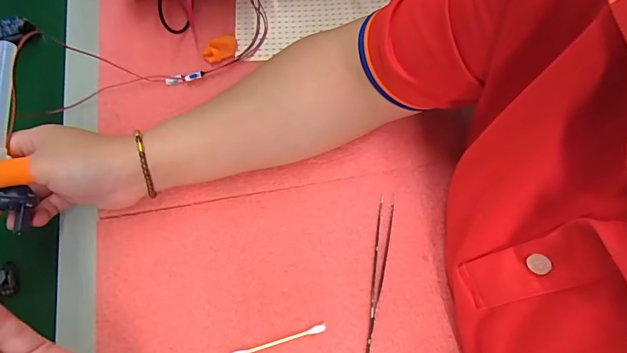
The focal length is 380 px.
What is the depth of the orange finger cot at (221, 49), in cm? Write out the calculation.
Opposite edges: (202, 56), (236, 42)
Real size ≈ 3.6 cm
Size in pixels = √((236 − 202)² + (56 − 42)²) = 37 px
Depth = focal length × real size / size in pixels = 380 × 3.6 / 37 = 37.0 cm
